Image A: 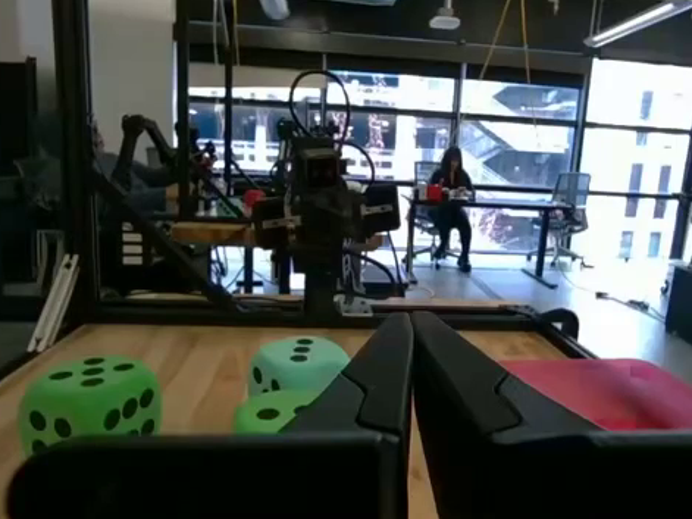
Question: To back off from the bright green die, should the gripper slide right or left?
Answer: right

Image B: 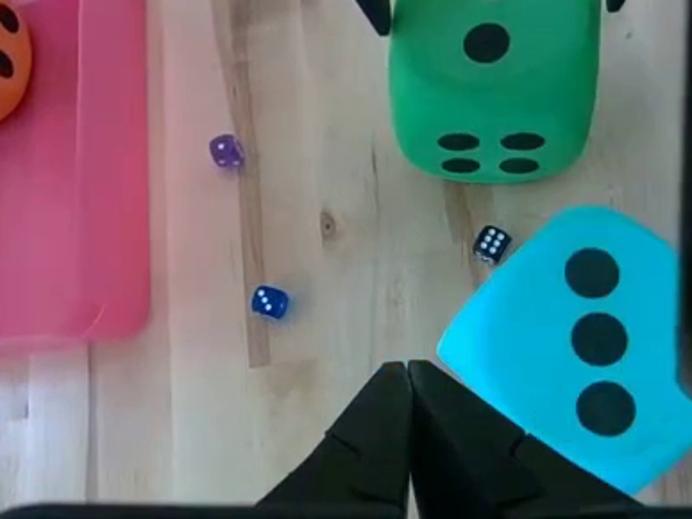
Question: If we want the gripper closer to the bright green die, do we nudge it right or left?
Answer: right

